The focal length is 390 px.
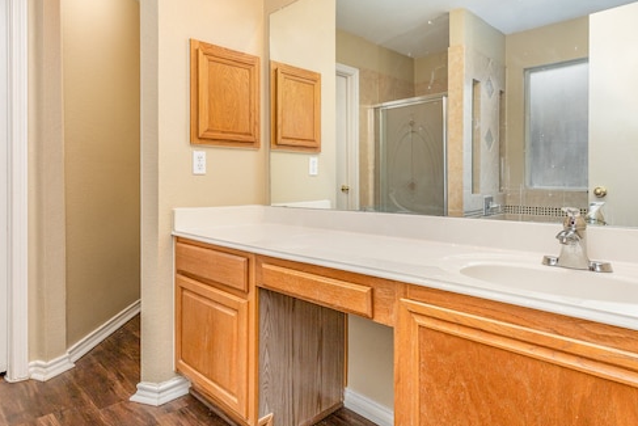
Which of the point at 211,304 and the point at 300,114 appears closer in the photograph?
the point at 211,304

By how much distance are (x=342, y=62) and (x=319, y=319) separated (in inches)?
47.6

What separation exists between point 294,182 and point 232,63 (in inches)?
28.0

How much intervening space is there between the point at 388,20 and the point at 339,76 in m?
0.34

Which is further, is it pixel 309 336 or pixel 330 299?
pixel 309 336

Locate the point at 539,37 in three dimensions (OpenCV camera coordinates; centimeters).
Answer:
(71, -57, 128)

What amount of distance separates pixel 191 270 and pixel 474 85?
1.39 m

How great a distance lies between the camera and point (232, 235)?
1.73 meters

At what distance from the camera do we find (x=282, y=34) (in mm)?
2127

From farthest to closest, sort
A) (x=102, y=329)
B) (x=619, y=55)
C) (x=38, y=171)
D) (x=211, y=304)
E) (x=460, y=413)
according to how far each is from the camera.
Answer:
(x=102, y=329), (x=38, y=171), (x=211, y=304), (x=619, y=55), (x=460, y=413)

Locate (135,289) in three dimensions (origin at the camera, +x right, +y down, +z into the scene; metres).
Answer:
(-1.47, 0.60, 3.13)

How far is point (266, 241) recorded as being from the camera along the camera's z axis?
1.55 meters

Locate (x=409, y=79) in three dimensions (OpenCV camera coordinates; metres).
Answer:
(0.37, -0.56, 1.62)

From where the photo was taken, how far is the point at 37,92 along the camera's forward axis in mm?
2006

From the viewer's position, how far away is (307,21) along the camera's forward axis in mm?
2011

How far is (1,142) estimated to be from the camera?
1.98 m

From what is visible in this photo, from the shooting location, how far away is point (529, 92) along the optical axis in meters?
1.31

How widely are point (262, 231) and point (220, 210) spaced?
31 centimetres

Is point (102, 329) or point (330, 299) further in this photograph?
point (102, 329)

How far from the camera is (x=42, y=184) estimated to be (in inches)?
80.3

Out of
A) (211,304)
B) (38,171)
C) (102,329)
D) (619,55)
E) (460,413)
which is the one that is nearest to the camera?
(460,413)

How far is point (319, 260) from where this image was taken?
1226mm

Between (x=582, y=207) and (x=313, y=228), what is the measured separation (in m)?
1.10
